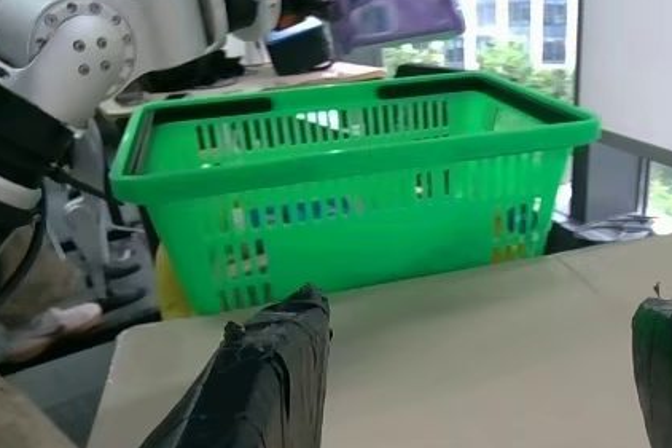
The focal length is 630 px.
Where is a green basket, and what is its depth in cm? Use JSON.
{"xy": [336, 187], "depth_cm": 49.7}
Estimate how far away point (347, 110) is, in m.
0.727
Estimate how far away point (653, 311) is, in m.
0.095
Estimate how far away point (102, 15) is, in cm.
32.3
